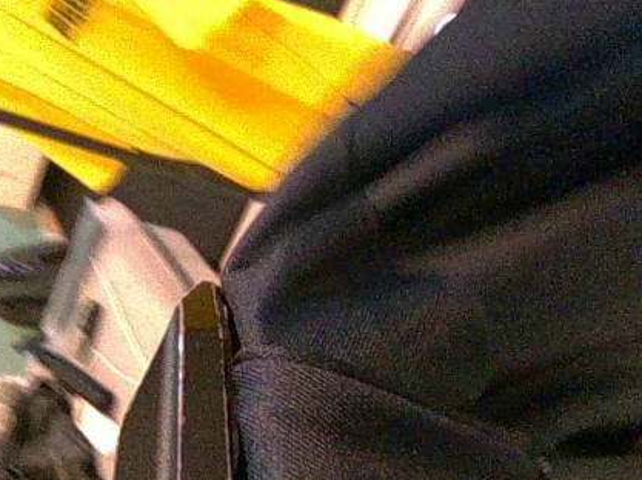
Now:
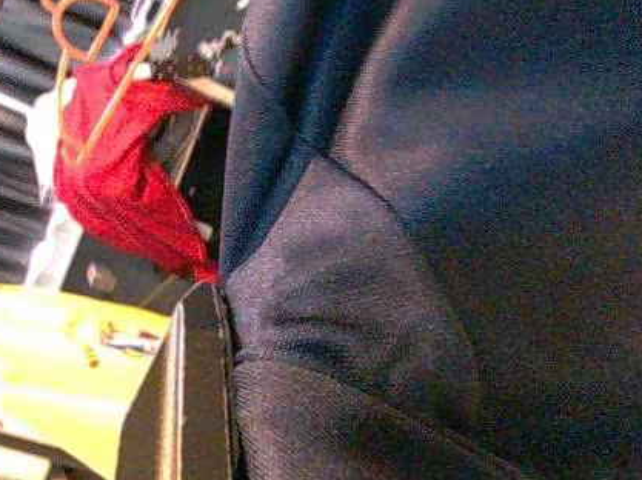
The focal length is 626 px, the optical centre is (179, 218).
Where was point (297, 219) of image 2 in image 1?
moved
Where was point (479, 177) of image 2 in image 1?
moved
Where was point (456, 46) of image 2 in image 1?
moved
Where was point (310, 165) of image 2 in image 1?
moved
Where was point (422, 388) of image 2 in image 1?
on the gripper
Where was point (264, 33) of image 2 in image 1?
moved
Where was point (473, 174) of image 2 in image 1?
moved
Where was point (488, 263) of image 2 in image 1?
moved
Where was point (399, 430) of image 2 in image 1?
on the gripper
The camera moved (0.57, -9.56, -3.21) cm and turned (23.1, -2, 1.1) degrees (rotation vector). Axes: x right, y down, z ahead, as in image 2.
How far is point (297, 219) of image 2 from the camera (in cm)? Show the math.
Match in image 1: it moved, so can't triangulate
Depth by eye ≈ 9.4 cm
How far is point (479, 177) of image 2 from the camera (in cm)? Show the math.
Match in image 1: it moved, so can't triangulate
Depth by eye ≈ 8.4 cm
